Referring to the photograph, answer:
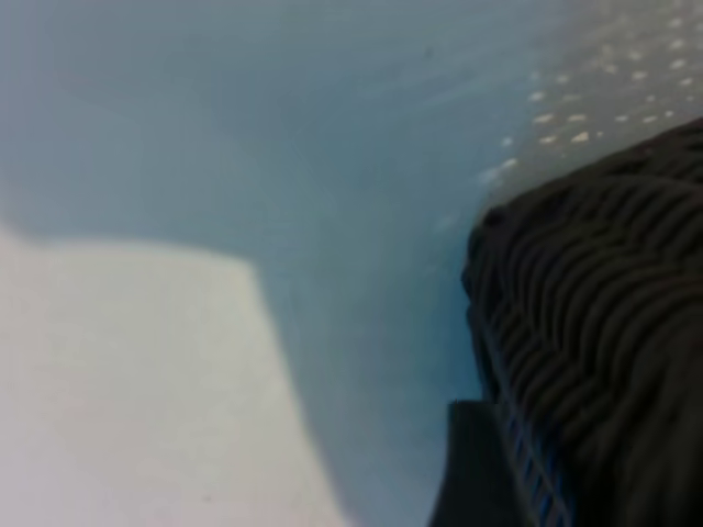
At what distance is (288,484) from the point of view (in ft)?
0.54

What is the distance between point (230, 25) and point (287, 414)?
9.8 centimetres

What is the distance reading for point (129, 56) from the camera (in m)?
0.12

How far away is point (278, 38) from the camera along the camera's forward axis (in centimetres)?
11.4

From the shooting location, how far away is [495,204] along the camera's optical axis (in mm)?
143

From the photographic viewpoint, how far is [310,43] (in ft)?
0.38

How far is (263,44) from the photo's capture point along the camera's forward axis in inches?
4.51

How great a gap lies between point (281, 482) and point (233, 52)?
0.12 m

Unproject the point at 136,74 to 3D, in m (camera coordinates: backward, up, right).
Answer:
(-0.116, 0.036, -0.045)

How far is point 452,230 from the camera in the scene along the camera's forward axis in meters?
0.14

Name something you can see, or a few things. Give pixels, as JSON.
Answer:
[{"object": "basket", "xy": [593, 331]}]

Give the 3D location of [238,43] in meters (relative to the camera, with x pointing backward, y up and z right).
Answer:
(-0.114, 0.041, -0.024)

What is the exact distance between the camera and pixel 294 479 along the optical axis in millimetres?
165

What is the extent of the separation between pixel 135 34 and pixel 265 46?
0.03m
